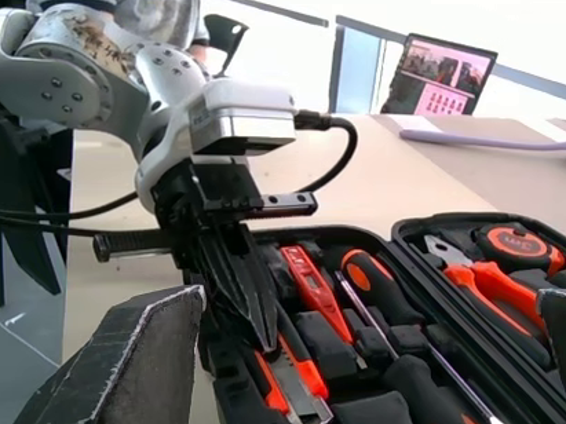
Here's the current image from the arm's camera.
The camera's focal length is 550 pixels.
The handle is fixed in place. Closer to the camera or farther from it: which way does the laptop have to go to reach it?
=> closer
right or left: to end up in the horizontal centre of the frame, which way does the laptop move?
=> left
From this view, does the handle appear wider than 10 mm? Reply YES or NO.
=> YES
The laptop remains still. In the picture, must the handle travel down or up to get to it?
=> up
